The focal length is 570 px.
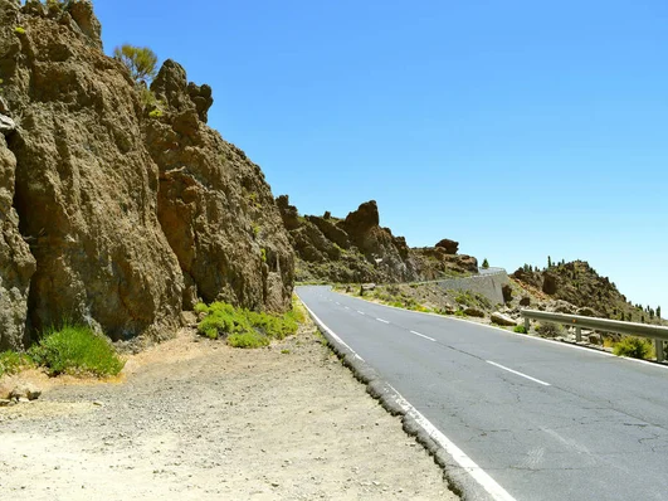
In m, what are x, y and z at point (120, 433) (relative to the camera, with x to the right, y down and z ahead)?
(-2.84, 2.43, 7.55)

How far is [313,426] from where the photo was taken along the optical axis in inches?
327

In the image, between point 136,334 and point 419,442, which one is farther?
point 136,334

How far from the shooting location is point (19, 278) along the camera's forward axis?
1110 centimetres

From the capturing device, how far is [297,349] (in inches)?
697

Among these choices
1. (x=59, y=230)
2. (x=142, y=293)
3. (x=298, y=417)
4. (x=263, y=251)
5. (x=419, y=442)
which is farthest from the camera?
(x=263, y=251)

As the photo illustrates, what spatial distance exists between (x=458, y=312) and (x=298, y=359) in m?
17.9

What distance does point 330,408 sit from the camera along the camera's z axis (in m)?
9.48

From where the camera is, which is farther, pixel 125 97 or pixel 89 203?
pixel 125 97

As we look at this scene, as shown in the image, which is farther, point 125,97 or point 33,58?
point 125,97

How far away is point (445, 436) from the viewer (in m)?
7.34

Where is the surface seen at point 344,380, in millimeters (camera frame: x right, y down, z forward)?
(208, 2746, 12084)

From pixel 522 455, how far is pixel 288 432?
3154 mm

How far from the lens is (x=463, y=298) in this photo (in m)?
76.6

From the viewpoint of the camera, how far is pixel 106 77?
16.6 meters

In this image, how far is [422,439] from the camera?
7198mm

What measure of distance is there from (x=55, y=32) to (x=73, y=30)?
1.23 m

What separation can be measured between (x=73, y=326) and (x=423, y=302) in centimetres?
5384

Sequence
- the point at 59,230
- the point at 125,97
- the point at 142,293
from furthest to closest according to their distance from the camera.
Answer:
the point at 125,97
the point at 142,293
the point at 59,230

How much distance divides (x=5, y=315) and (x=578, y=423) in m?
9.77

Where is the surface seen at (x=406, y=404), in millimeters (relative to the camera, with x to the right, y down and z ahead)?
(1174, 2487, 9266)

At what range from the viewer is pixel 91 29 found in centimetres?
1803

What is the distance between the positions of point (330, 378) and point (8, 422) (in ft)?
21.0
